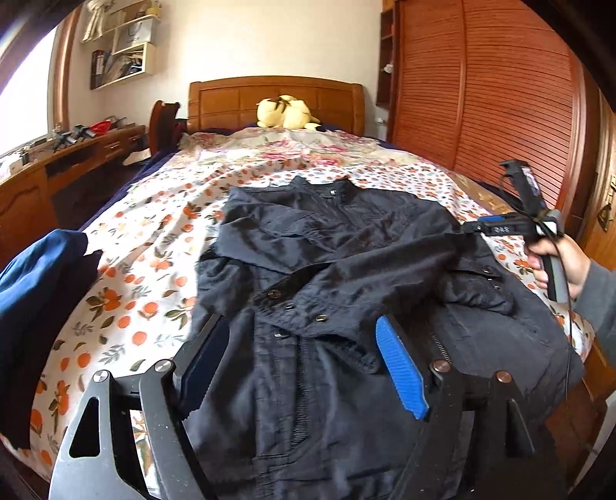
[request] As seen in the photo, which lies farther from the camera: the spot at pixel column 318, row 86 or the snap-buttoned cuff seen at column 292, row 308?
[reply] the spot at pixel column 318, row 86
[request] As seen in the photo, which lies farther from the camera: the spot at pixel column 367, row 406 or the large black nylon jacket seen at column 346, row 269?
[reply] the large black nylon jacket seen at column 346, row 269
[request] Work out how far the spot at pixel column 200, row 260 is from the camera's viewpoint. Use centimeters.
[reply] roughly 30.3 centimeters
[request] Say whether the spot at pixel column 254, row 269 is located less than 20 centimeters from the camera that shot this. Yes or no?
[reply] no
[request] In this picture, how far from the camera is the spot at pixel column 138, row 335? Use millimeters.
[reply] roughly 194 millimeters
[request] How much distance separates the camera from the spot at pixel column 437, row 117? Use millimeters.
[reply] roughly 993 millimeters
